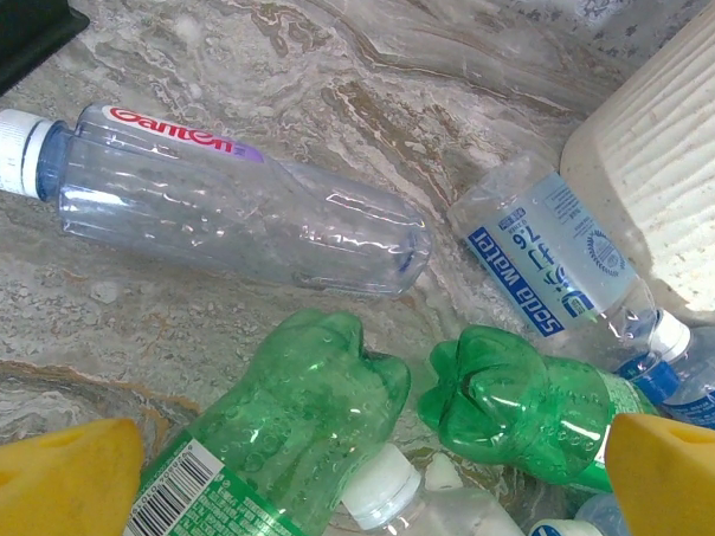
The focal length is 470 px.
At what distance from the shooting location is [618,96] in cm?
33.4

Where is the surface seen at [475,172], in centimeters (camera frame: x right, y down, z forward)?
(8.4, -6.8, 32.8)

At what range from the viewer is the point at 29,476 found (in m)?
0.07

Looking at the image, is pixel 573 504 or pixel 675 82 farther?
pixel 675 82

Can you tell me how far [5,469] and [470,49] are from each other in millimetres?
411

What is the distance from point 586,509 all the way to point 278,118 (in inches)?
10.49

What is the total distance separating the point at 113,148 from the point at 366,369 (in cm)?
12.5

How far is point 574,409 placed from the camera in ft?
0.66

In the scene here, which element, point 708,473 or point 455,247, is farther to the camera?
point 455,247

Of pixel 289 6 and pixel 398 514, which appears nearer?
pixel 398 514

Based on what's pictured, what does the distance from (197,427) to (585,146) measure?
0.33 metres

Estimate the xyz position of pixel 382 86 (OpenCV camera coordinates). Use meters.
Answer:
(0.018, -0.127, 0.325)

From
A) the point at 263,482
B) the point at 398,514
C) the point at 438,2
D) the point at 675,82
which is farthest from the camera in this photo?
the point at 438,2

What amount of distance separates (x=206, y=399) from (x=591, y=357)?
0.667ft

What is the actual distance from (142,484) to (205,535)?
0.03m

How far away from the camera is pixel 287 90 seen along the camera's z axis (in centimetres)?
28.9

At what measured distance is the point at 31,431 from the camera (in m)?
0.17

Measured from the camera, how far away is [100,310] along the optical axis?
198 mm

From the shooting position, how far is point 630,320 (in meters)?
0.25

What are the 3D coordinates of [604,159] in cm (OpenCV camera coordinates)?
(17.1, -7.6, 31.8)

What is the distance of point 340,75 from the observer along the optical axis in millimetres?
313

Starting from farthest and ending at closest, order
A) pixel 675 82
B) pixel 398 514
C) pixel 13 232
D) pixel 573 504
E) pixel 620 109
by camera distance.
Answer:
1. pixel 620 109
2. pixel 675 82
3. pixel 573 504
4. pixel 13 232
5. pixel 398 514

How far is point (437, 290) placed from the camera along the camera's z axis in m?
0.27
